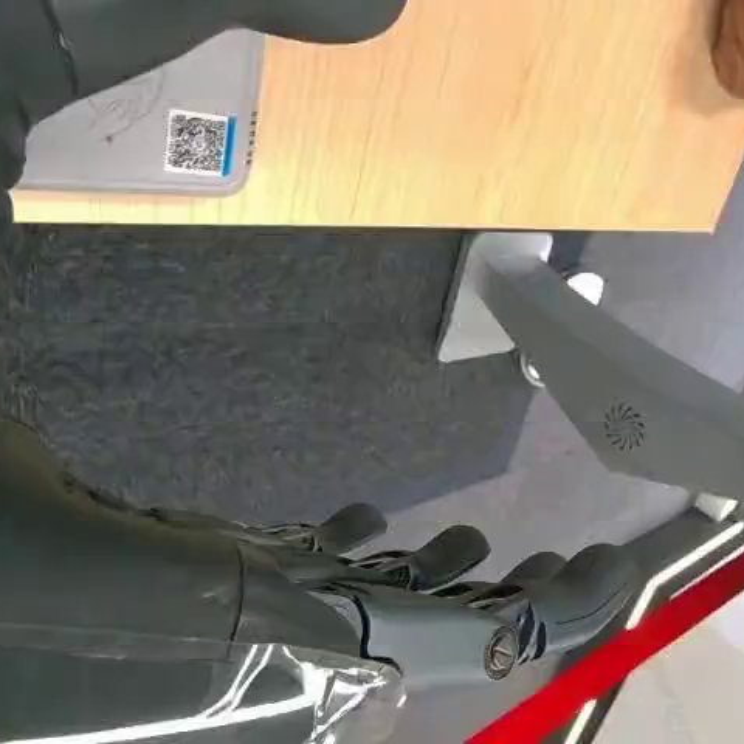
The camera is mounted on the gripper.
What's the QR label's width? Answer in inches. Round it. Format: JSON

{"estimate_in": 1}

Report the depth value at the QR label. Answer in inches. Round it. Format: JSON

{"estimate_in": 10}

